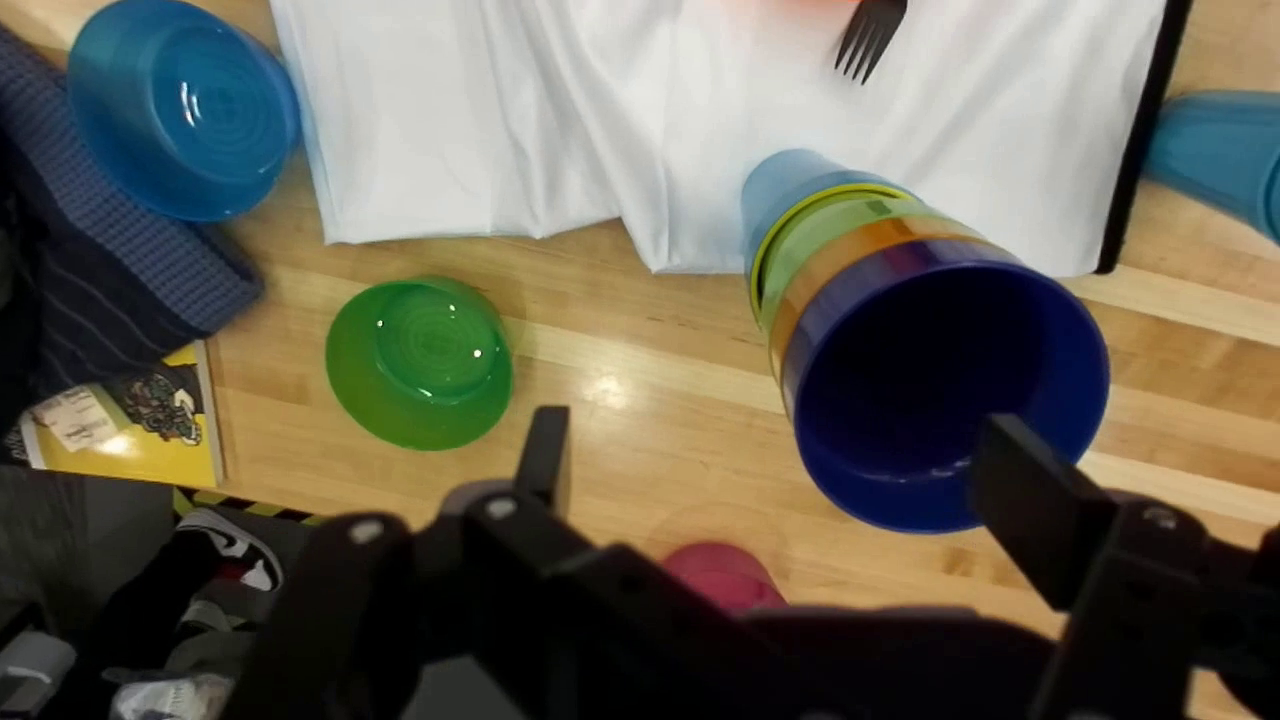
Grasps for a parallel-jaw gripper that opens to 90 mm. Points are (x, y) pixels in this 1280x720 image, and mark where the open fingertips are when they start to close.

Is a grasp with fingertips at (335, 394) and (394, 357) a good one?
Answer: Yes

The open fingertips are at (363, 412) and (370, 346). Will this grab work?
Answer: No

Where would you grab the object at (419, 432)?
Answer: [[336, 294], [384, 323]]

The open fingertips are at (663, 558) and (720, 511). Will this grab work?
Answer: No

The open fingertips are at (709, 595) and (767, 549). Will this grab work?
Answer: Yes

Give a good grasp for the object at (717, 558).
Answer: [[699, 586], [757, 543]]

